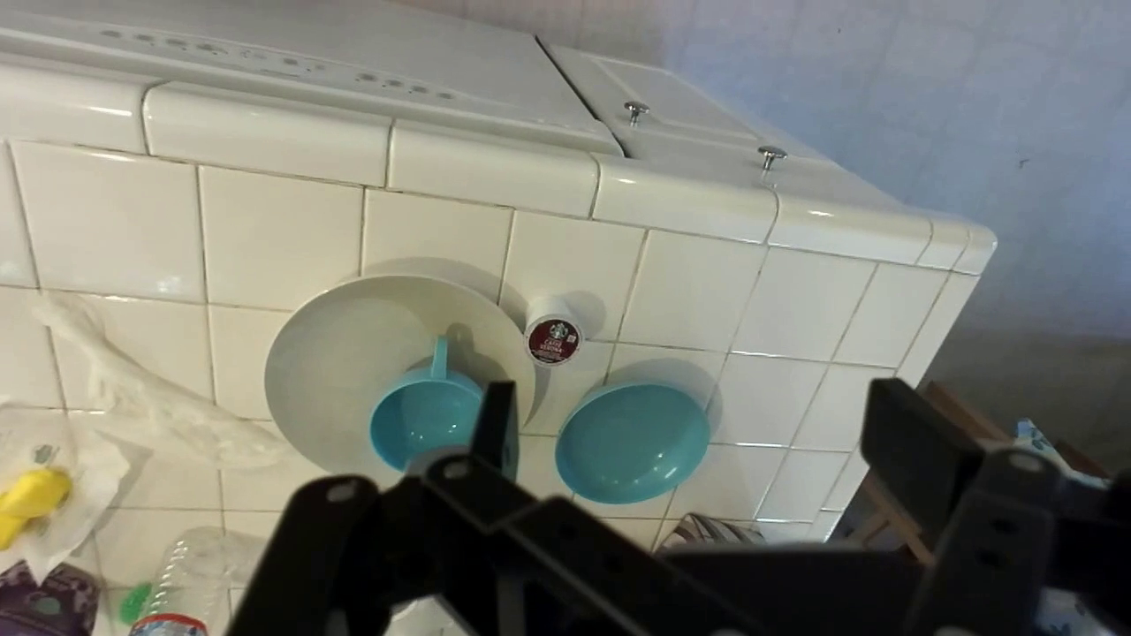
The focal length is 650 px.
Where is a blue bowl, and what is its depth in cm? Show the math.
Position in the image: (633, 438)
Edges: (557, 443), (707, 443)
Apparent size = 707 - 557 = 150 px
Physical size ≈ 14.0 cm
Depth = focal length * physical size / apparent size = 650 * 14.0 / 150 = 60.7 cm
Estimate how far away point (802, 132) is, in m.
1.481
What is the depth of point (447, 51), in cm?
80.6
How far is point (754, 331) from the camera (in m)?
0.604
